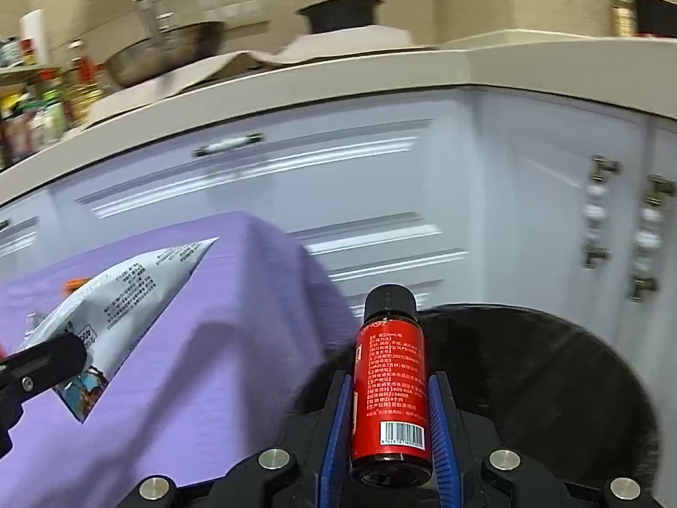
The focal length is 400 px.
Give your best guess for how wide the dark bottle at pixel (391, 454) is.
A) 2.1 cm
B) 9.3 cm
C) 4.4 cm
A) 2.1 cm
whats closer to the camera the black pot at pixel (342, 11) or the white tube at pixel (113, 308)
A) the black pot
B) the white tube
B) the white tube
